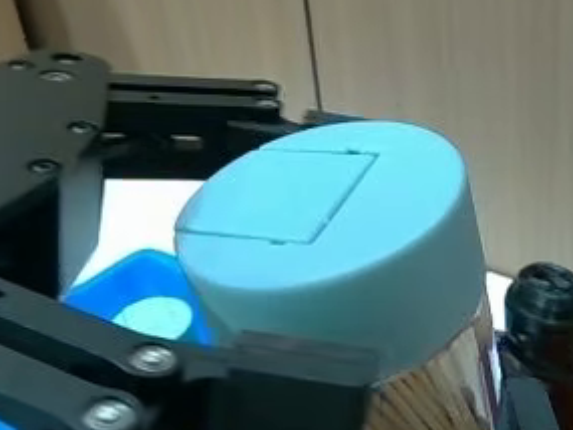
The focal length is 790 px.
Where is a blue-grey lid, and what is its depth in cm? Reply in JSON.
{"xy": [332, 236], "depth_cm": 11.0}
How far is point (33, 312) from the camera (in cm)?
9.9
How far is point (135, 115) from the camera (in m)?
0.167
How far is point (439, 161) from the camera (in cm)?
12.4
